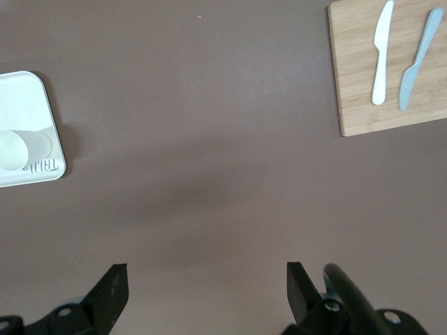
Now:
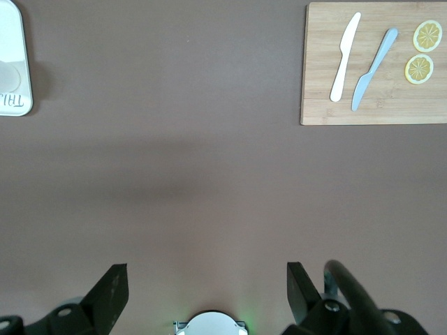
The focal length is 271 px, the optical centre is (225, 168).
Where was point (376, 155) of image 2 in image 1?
[438, 154]
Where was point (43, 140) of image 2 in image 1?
[81, 198]
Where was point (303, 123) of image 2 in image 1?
[345, 134]
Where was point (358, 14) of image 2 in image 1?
[390, 2]
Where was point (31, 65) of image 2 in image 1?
[59, 129]
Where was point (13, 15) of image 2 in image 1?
[36, 85]
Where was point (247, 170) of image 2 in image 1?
[291, 195]
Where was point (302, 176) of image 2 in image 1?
[354, 191]
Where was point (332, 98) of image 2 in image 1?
[374, 101]
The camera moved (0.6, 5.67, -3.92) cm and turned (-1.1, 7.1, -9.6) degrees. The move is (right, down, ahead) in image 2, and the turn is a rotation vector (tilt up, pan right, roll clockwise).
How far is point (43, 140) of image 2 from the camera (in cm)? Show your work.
Match in image 1: (81, 198)
Lens distortion: small
Corrected for the turn = (81, 198) rotated by (1.1, -7.1, 9.6) degrees = (32, 166)
Shift in y = 166 - 140 = 26 px
Pixels from centre = 166 - 168 = -2 px
Depth = (focal length · move down - pixels from centre · move ahead) / shift = (271 · 5.67 - (-2) · (-3.92)) / 26 = (1536.57 - 7.84) / 26 = 1528.73 / 26 = 58.8 cm
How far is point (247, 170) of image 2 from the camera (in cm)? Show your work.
Match in image 1: (291, 195)
Lens distortion: small
Corrected for the turn = (291, 195) rotated by (1.1, -7.1, 9.6) degrees = (252, 197)
Shift in y = 197 - 170 = 27 px
Pixels from centre = 197 - 168 = 29 px
Depth = (focal length · move down - pixels from centre · move ahead) / shift = (271 · 5.67 - 29 · (-3.92)) / 27 = (1536.57 - (-113.68)) / 27 = 1650.25 / 27 = 61.1 cm
